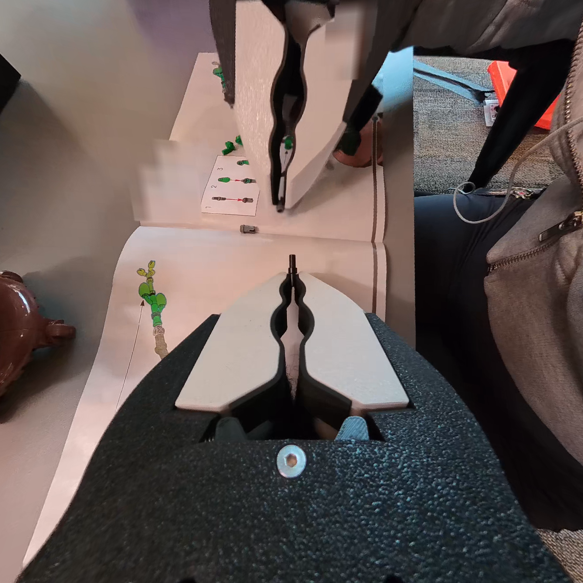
Depth check: which is nearer the camera, the thin black pin located at (291,263) or the grey table located at (63,126)?
The thin black pin
Next: depth of the point at (102,62) minus depth of the open instruction booklet located at (220,268).
76 millimeters
Work out which of the point at (343,314) and the point at (562,211) is closer to the camera.
The point at (343,314)
Estimate the camera's range to the point at (290,383).
143 millimeters
The point at (126,15): less than 600 millimeters from camera?
Yes
Which is at less depth: the point at (527,56) or the point at (559,431)?
The point at (559,431)
